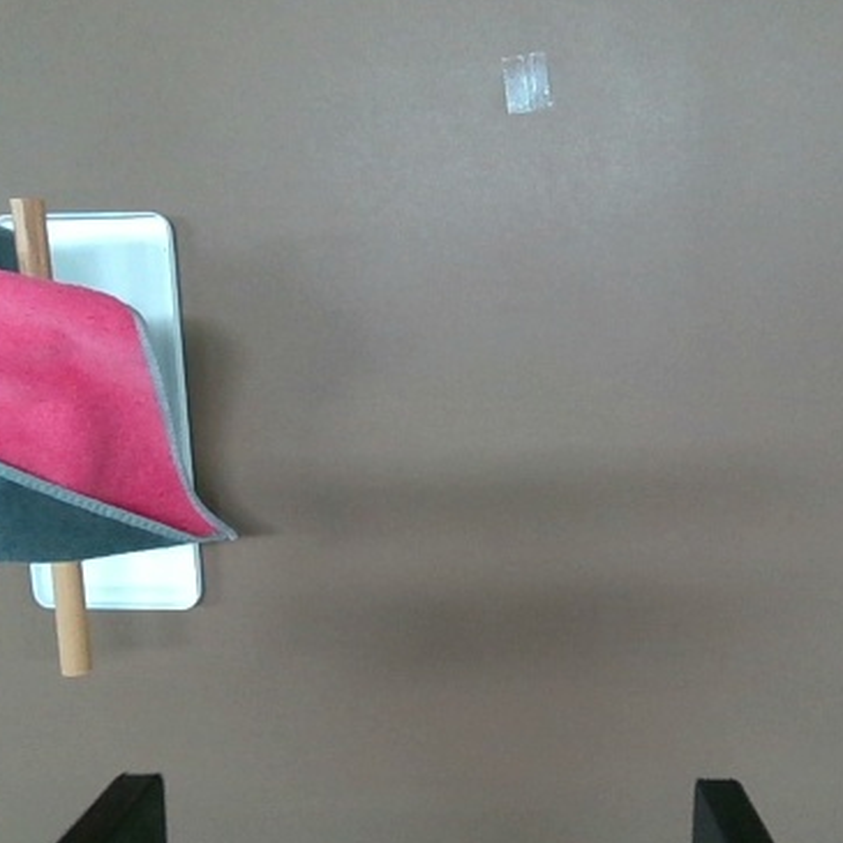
| gripper advance to level with the cloth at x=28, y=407 | 10 in |
| gap fingertips the white tray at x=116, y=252 | 18 in |
| the cloth alignment move from the gripper's centerline | 8 in to the left, then 2 in up |
